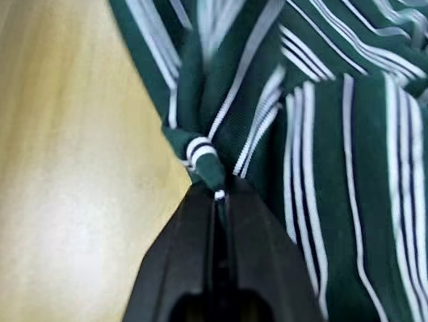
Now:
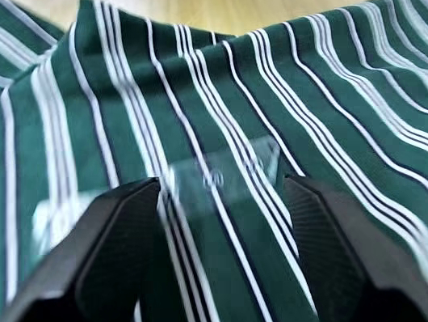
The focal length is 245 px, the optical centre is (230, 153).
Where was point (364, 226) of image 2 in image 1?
on the gripper
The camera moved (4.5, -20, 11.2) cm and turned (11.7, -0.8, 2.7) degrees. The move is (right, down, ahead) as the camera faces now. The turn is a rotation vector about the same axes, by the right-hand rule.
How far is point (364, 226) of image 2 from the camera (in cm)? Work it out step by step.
Match in image 1: it moves with the camera, so can't triangulate
Depth ≈ 6.2 cm
